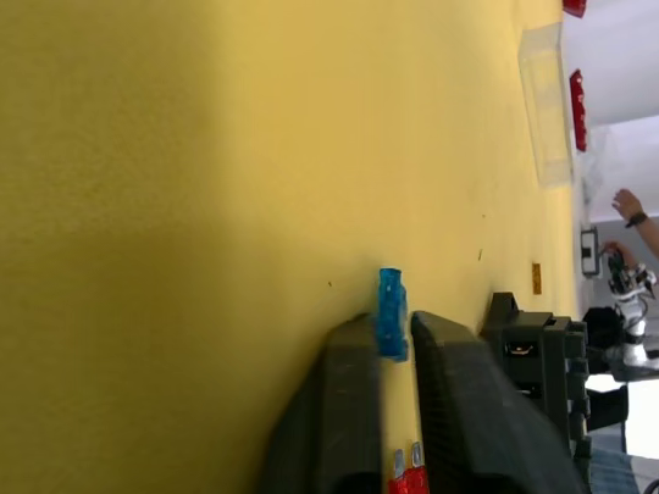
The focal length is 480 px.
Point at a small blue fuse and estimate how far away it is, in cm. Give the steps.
Position in the image: (392, 315)
Opposite edges: (392, 268), (392, 359)
Apparent size = 359 − 268 = 91 px
True size ≈ 2.0 cm
Distance = focal length × true size ÷ apparent size = 480 × 2.0 ÷ 91 = 10.5 cm
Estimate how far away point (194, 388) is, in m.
0.064
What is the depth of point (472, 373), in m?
0.071
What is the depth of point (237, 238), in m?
0.072
